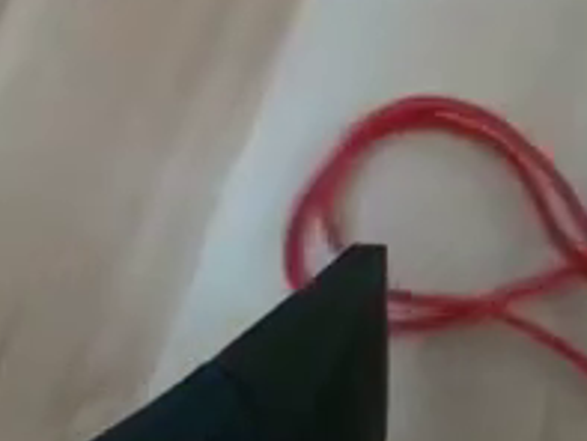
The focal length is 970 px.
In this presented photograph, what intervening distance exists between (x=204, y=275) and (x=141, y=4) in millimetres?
43

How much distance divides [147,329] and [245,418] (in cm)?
7.3

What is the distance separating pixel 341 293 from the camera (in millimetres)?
92

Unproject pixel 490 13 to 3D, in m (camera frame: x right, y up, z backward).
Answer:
(0.029, 0.030, -0.138)

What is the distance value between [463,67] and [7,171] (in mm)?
68

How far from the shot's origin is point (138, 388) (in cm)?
13.8

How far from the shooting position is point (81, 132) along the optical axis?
5.78 inches

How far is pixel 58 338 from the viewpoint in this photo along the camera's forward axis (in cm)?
14.2

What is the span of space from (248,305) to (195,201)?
17mm

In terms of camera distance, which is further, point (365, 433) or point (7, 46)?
point (7, 46)

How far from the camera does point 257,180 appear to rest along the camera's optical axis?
14.0cm

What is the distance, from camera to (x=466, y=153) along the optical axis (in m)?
0.135

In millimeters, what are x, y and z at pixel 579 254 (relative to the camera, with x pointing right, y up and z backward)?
(39, -5, -129)

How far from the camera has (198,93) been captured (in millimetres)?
144

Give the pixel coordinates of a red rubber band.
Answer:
[457,156]

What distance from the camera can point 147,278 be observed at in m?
0.141
